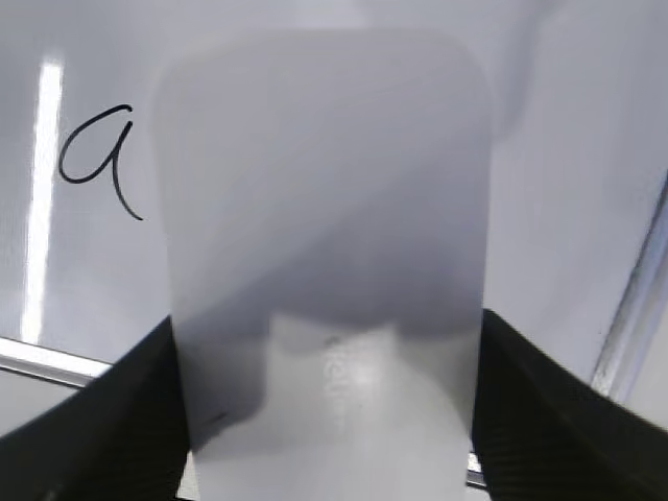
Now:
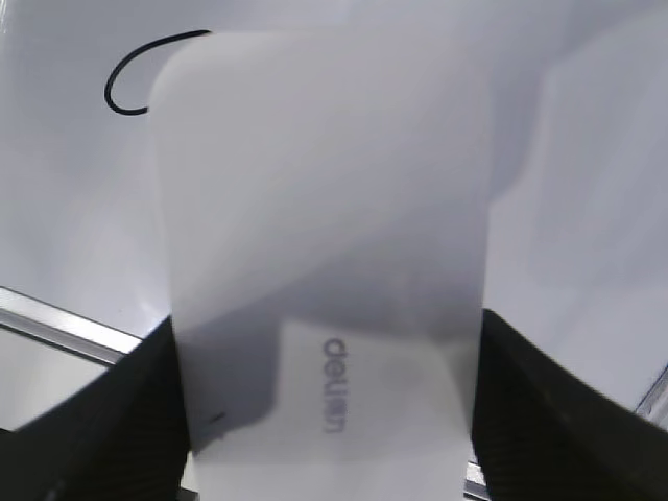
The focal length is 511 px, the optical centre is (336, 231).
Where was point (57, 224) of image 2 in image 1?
[52, 283]
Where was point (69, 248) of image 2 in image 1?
[64, 302]
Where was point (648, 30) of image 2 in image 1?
[508, 21]
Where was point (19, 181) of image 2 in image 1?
[16, 252]
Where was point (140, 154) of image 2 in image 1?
[104, 213]
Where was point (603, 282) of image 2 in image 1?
[532, 255]
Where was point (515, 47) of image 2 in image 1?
[391, 62]
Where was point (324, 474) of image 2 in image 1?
hidden
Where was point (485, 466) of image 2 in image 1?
on the gripper
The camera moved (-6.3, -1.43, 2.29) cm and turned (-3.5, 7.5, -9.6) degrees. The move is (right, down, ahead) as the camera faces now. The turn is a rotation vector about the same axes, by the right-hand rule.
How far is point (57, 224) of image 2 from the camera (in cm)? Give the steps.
Match in image 1: (52, 283)
Lens distortion: small
Without the rotation = (52, 283) rotated by (3.5, -7.5, 9.6) degrees = (-45, 197)
Shift in x = -45 − 57 = -102 px
Pixels from centre = -45 − 336 = -381 px
Depth = (focal length × move right − pixels from centre × move ahead) ÷ shift = (511 × (-6.3) − (-381) × 2.29) ÷ (-102) = (-3219.3 − (-872.49)) ÷ (-102) = -2346.81 ÷ (-102) = 23.0 cm
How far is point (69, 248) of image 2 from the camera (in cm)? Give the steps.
Match in image 1: (64, 302)
Lens distortion: small
Without the rotation = (64, 302) rotated by (3.5, -7.5, 9.6) degrees = (-34, 219)
Shift in x = -34 − 69 = -103 px
Pixels from centre = -34 − 336 = -370 px
Depth = (focal length × move right − pixels from centre × move ahead) ÷ shift = (511 × (-6.3) − (-370) × 2.29) ÷ (-103) = (-3219.3 − (-847.3)) ÷ (-103) = -2372 ÷ (-103) = 23.0 cm
